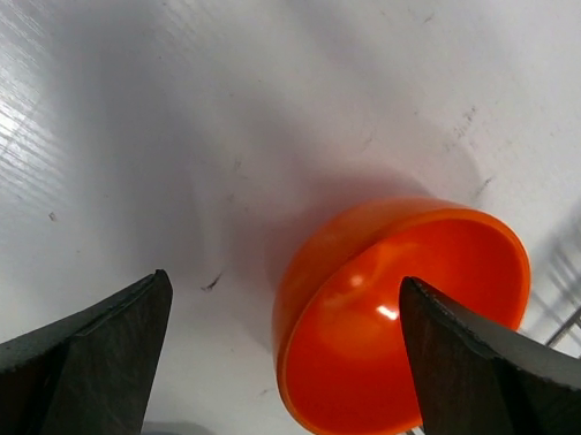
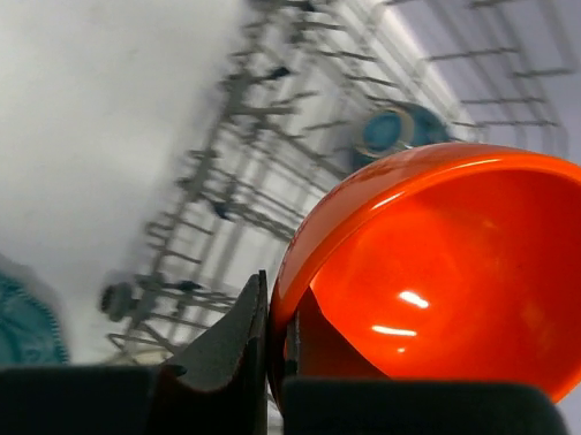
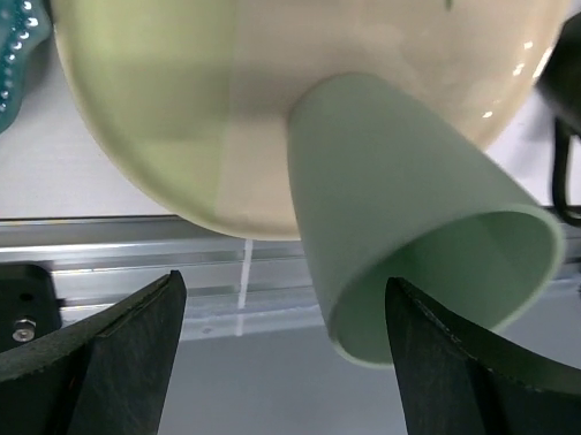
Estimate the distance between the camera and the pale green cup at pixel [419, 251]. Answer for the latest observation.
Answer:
Its depth is about 180 mm.
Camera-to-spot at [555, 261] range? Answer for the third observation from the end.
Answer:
It's 277 mm away.
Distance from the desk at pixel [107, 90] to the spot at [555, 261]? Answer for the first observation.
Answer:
Somewhere around 268 mm.
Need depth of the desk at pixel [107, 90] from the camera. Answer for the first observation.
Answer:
The desk at pixel [107, 90] sits about 154 mm away.
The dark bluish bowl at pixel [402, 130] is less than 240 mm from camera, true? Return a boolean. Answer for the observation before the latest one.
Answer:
false
